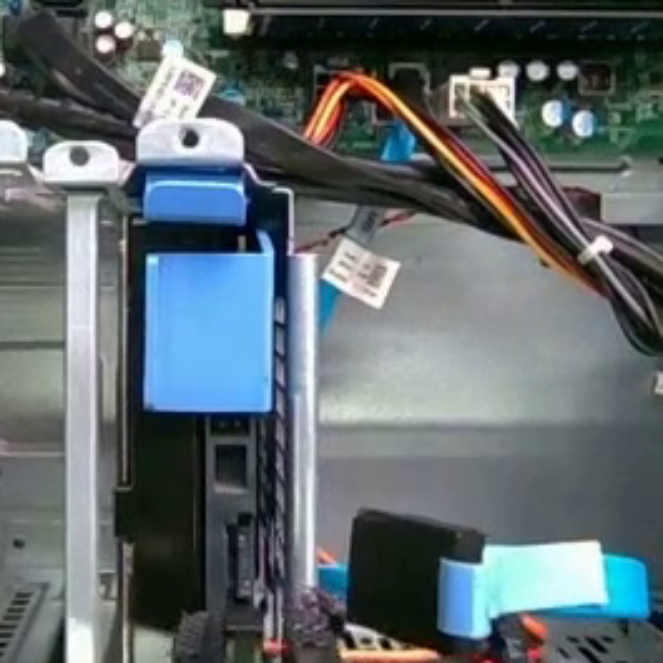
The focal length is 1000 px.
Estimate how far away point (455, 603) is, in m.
0.11
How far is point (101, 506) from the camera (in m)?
0.17
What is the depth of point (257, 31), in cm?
28.9
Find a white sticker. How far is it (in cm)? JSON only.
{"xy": [355, 269], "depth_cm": 26.6}
